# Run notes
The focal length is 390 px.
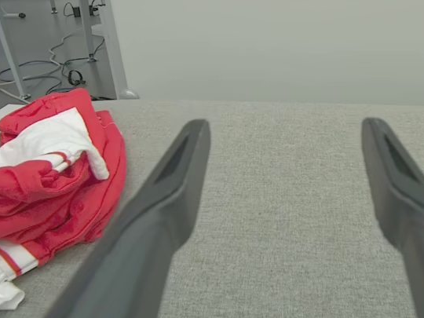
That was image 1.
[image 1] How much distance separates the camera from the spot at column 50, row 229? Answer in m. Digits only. 0.294
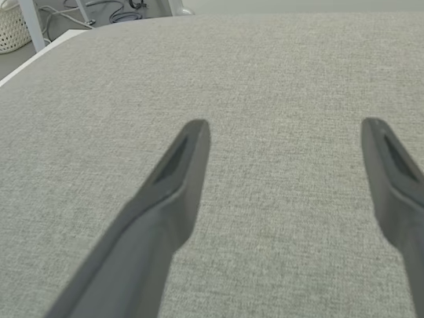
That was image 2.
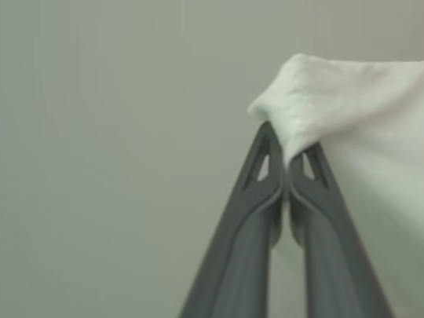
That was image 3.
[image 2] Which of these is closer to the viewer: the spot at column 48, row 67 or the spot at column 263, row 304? spot at column 263, row 304
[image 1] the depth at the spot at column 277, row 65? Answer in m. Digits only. 0.696
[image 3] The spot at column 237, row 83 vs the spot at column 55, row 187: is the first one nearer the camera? yep
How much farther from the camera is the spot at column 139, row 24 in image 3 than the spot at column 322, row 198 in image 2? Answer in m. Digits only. 0.083
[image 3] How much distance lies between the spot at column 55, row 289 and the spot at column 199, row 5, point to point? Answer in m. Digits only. 0.294
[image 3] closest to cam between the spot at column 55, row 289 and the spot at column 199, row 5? spot at column 199, row 5
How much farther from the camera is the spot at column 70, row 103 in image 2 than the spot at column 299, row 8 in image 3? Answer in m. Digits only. 0.067
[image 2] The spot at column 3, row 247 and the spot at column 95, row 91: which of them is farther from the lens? spot at column 95, row 91
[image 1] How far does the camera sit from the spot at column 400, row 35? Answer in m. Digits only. 0.595
